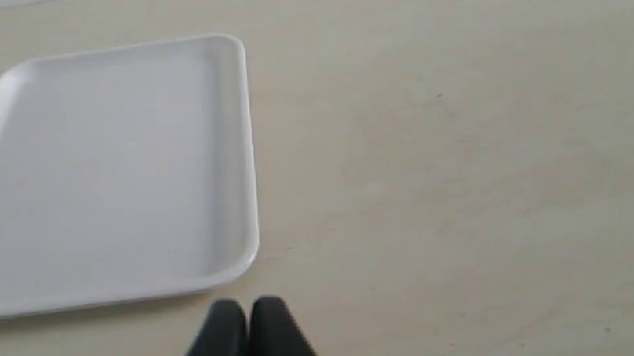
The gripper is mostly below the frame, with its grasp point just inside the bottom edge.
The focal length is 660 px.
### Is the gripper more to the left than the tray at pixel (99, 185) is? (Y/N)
N.

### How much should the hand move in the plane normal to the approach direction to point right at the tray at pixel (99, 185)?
Left 8.9 cm and down 8.0 cm.

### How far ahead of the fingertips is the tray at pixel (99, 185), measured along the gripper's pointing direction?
28.0 cm.

